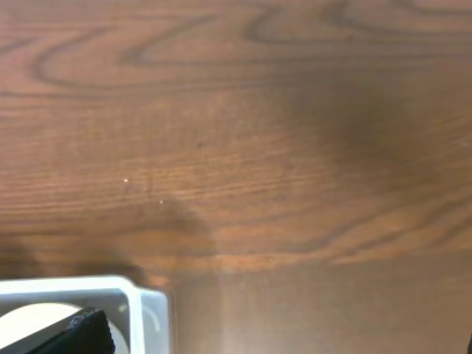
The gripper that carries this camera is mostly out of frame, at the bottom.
[INFO] finger-to-container seen at column 134, row 305 gap: 197 mm
